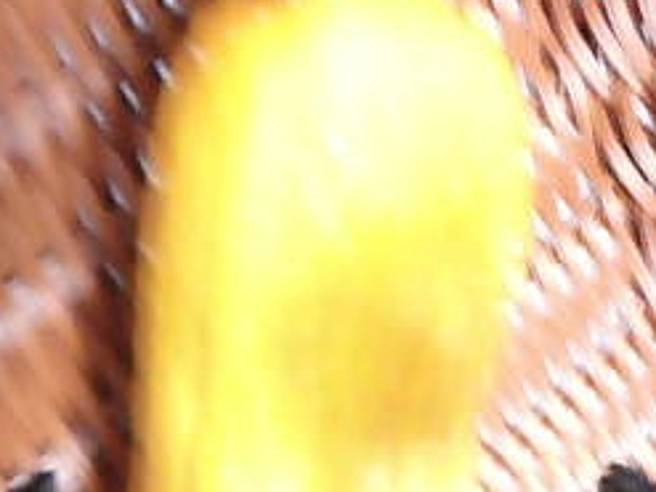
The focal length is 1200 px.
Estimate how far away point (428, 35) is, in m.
0.17
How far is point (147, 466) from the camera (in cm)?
18.2
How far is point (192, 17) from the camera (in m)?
0.19
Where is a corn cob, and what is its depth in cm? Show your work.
Position in the image: (312, 426)
Opposite edges: (135, 416), (477, 433)
Apparent size = √((477 - 135)² + (433 - 416)²) = 342 px
Real size ≈ 5.3 cm
Depth = focal length · real size / apparent size = 1200 · 5.3 / 342 = 18.6 cm
